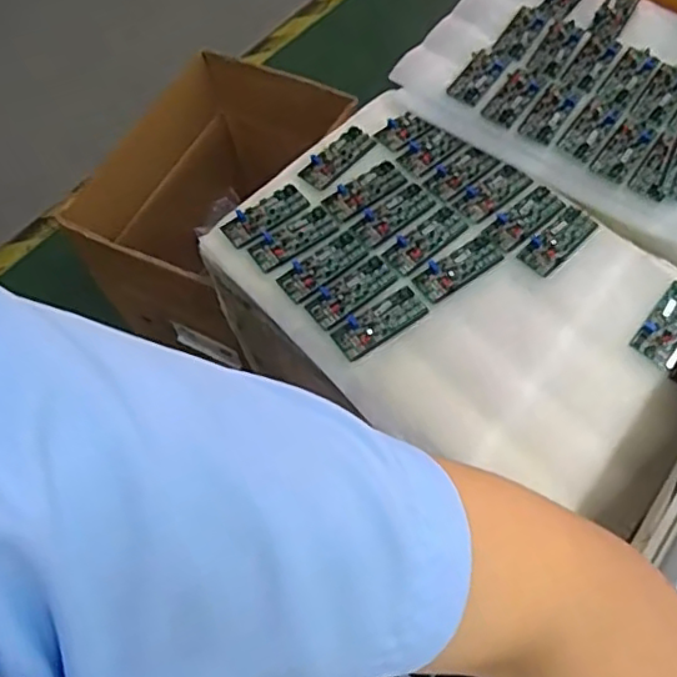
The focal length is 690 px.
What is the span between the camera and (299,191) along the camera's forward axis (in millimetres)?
681

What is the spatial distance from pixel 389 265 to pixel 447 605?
1.486 ft

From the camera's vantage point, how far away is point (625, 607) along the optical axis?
0.22 metres

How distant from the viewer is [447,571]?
20.1 cm

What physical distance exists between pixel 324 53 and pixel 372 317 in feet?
4.37

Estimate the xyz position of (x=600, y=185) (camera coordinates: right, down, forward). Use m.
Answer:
(0.254, -0.149, 0.642)

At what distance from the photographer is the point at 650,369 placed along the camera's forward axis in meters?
0.57

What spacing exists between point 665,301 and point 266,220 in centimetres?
37.0

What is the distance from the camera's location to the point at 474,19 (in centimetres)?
75.8

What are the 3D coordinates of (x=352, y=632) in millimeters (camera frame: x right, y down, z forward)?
(5, 76, 189)

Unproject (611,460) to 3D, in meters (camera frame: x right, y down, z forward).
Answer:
(0.217, 0.094, 0.542)

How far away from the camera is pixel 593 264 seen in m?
0.62

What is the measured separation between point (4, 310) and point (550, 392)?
49.2cm

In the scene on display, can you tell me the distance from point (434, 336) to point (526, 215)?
0.519ft

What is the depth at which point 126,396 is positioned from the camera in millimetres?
158

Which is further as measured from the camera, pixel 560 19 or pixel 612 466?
pixel 560 19

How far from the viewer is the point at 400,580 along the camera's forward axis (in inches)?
7.55

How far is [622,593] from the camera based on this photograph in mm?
226

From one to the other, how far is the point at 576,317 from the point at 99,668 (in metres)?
0.52
